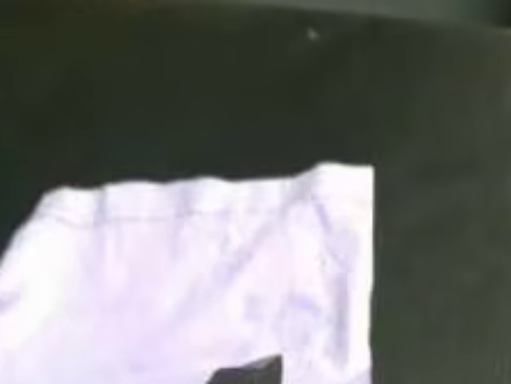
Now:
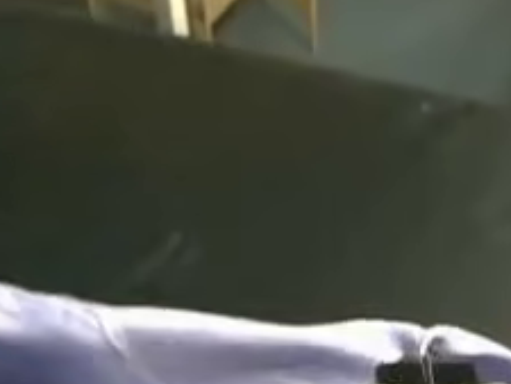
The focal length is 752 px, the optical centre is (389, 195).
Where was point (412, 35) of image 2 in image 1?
out of view
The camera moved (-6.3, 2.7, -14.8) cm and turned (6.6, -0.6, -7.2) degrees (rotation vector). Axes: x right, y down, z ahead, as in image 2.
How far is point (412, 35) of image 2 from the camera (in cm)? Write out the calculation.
Same point in image 1: out of view, so can't triangulate
Depth by eye: about 258.4 cm
